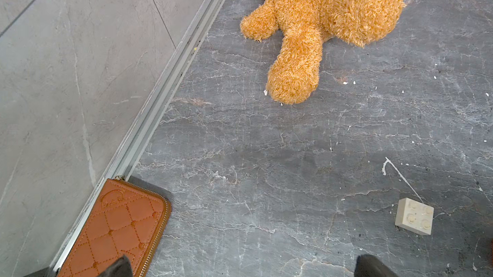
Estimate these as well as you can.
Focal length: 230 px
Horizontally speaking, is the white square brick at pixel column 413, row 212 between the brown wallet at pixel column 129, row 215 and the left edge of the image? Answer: No.
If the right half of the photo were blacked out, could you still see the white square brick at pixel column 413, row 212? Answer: No.
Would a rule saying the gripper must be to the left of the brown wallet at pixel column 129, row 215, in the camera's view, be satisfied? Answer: No.
